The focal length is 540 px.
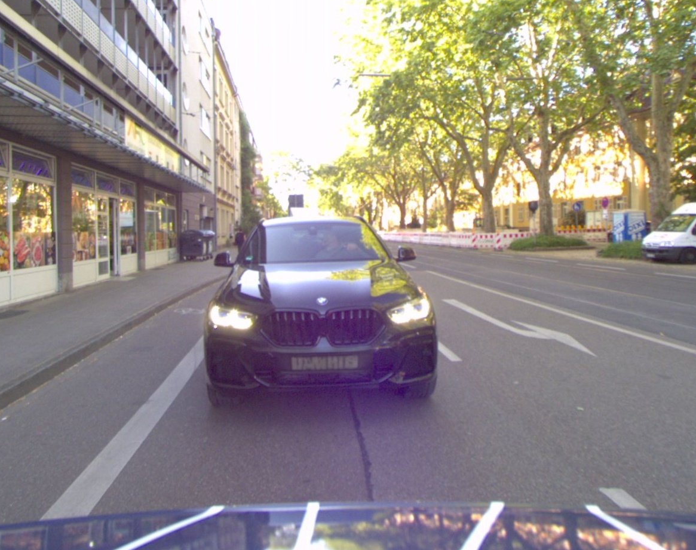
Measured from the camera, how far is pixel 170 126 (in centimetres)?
2363

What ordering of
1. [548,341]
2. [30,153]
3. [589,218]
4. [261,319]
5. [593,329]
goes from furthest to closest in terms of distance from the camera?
[589,218] > [30,153] > [593,329] > [548,341] > [261,319]

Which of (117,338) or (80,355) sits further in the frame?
(117,338)

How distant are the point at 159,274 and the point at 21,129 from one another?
32.9ft

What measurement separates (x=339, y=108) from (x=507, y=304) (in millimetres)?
69718

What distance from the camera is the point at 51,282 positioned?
11248 millimetres

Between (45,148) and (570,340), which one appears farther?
(45,148)

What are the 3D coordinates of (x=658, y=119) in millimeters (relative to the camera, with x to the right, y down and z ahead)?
(13660, -6975, 24609)

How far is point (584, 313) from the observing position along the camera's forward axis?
10042 millimetres

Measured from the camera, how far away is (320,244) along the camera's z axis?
20.6 feet

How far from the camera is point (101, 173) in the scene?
13.8 meters

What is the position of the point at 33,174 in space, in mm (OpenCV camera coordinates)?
(-6445, -2072, 10563)

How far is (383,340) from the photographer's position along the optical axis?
4183 millimetres

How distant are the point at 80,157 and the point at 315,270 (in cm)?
794

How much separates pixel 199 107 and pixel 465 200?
5347 cm

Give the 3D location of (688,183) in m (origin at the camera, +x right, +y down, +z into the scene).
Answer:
(19.37, -5.39, 32.20)

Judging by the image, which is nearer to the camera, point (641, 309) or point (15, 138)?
point (15, 138)

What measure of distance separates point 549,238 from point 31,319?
102 ft

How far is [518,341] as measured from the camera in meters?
7.91

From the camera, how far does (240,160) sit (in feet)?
174

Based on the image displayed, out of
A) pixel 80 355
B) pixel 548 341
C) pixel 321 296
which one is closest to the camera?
pixel 321 296

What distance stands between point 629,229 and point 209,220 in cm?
2444

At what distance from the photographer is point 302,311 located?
4.32 metres
